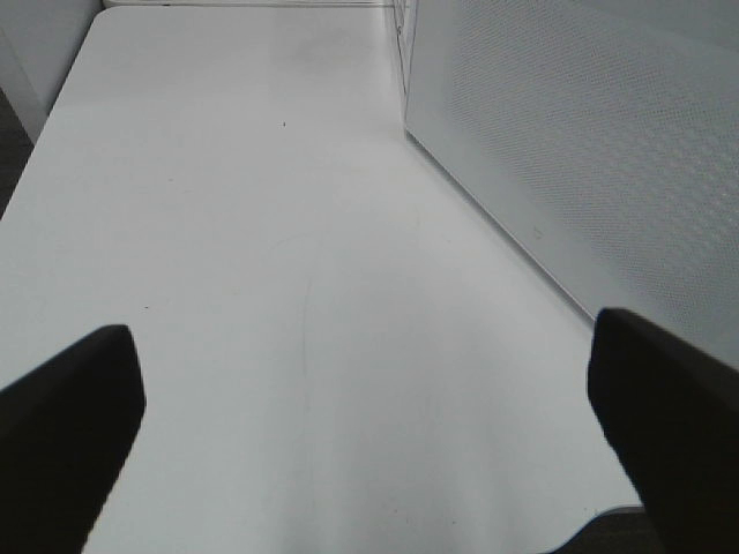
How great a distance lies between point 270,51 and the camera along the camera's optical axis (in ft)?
2.083

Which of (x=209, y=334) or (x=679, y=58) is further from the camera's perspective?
(x=209, y=334)

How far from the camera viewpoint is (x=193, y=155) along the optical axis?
20.60 inches

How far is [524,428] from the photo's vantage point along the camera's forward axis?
0.367 meters

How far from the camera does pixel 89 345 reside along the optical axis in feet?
0.340

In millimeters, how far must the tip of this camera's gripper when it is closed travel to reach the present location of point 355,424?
256

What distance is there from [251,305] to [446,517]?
0.195 m

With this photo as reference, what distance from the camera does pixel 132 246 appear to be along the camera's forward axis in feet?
1.487

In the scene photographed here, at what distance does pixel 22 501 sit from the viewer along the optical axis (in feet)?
0.263

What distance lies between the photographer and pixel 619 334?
0.365 feet

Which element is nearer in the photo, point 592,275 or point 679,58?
point 679,58

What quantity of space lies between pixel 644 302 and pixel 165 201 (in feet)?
1.228

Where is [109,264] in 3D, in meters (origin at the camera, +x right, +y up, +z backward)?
(-0.198, -0.010, -0.441)

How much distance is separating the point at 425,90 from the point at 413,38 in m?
0.043

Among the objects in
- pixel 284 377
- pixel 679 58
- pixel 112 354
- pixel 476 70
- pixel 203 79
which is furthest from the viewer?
pixel 203 79

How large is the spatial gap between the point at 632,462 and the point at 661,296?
26.6 cm

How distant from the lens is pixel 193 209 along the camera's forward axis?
0.480 m

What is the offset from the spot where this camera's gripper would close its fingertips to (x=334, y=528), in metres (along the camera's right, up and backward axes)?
(-0.019, -0.125, -0.205)

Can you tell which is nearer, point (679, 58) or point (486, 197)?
point (679, 58)

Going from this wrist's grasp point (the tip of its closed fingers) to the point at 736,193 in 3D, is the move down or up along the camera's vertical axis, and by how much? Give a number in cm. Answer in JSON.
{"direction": "up", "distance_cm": 6.0}

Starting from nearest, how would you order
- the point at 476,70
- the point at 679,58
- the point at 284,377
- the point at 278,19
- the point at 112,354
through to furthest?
the point at 112,354 → the point at 679,58 → the point at 284,377 → the point at 476,70 → the point at 278,19

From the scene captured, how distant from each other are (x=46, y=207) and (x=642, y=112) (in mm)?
448

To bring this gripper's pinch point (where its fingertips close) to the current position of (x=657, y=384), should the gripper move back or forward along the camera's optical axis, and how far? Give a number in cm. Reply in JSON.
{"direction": "back", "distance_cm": 2.1}

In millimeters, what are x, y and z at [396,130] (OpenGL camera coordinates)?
(28, 117, -554)

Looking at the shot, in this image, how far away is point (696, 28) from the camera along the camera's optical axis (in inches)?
10.47

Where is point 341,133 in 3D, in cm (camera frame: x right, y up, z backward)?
(-2.5, 11.4, -54.9)

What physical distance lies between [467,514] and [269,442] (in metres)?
0.125
